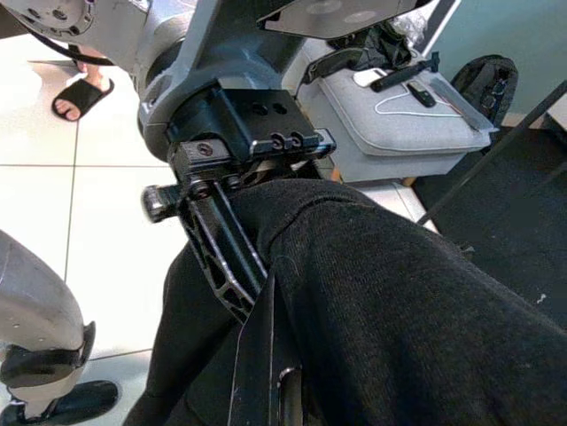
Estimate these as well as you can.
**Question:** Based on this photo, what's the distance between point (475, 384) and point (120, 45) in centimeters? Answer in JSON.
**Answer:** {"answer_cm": 20.1}

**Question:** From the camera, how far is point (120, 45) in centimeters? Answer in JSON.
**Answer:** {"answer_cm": 18.0}

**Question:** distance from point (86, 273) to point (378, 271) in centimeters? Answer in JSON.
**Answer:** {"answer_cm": 90.8}

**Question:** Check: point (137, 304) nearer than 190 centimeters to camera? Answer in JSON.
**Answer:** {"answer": true}

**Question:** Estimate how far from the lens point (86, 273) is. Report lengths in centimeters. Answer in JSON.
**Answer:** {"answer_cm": 83.1}

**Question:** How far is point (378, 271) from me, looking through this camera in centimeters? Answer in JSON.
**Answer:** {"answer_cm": 7.6}

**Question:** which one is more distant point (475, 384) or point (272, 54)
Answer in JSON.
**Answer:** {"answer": "point (272, 54)"}

